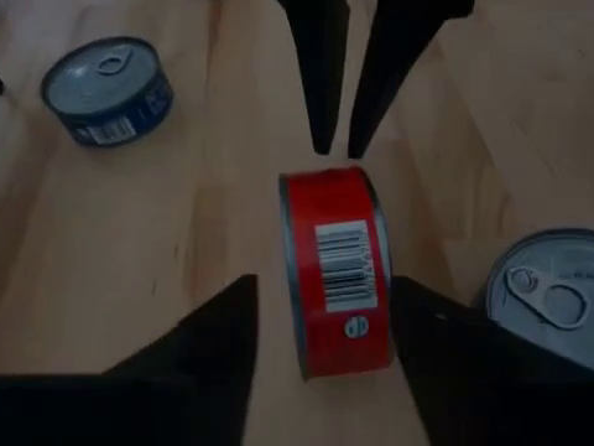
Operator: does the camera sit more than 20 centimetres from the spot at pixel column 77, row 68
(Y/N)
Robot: Y.
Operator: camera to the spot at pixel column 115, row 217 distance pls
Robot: 25.1 centimetres.
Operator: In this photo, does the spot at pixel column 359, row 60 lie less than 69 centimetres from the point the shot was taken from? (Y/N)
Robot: Y.
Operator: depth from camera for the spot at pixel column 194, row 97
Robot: 30.8 centimetres.
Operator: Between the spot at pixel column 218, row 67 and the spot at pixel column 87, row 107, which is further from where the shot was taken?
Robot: The spot at pixel column 218, row 67.
